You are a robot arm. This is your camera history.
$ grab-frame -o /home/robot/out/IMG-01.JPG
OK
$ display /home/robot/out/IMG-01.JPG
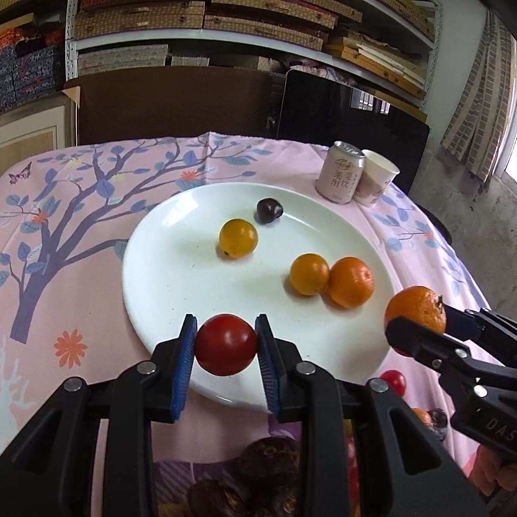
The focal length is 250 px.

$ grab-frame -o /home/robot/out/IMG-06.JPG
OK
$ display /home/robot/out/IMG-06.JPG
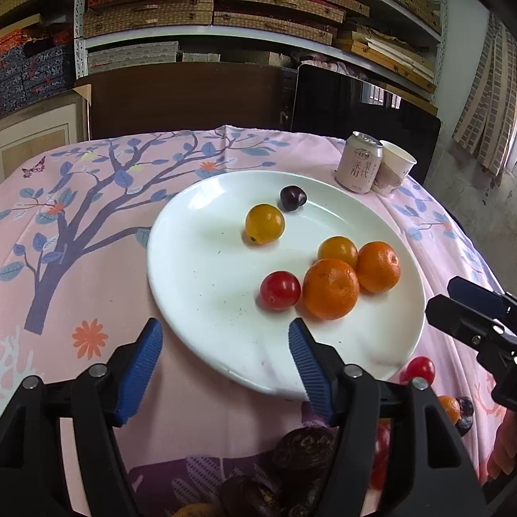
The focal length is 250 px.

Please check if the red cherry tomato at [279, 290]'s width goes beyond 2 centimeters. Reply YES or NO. YES
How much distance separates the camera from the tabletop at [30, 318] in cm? 16.3 centimeters
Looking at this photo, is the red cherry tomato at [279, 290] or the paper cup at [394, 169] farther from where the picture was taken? The paper cup
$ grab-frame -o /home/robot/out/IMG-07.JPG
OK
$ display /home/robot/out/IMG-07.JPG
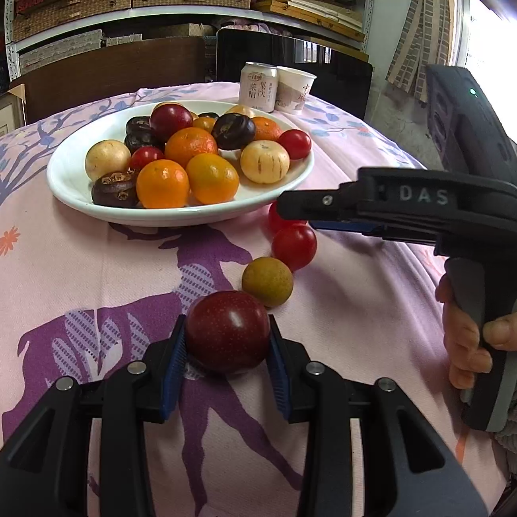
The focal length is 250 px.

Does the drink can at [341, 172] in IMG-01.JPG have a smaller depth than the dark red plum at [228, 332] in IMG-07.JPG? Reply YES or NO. NO
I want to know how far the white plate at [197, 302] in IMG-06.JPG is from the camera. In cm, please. 18.1 centimeters
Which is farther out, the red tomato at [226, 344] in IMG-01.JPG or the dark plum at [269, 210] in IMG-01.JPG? The dark plum
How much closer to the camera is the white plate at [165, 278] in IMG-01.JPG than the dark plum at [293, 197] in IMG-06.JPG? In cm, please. 5.1 centimeters
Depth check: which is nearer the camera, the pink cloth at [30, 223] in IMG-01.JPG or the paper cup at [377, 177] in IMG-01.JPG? The pink cloth
